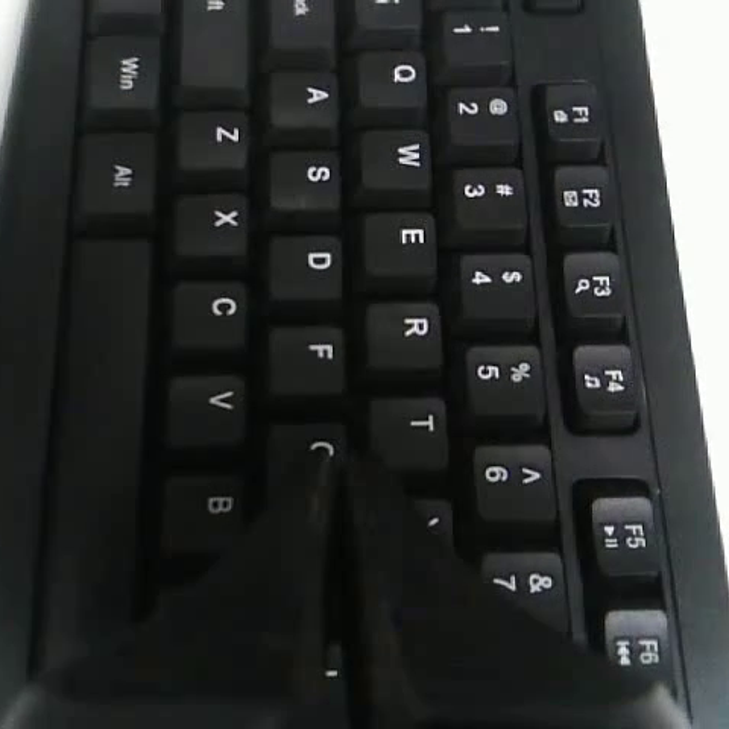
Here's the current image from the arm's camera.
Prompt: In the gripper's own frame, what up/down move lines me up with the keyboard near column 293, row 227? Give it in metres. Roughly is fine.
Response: Go 0.04 m up.

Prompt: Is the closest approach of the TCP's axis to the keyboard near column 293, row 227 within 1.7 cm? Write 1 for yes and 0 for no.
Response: 0

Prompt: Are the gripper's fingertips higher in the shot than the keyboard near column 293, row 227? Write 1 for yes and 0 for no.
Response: 0.

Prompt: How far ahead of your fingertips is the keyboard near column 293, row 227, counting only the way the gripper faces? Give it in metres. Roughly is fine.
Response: 0.05 m or so.

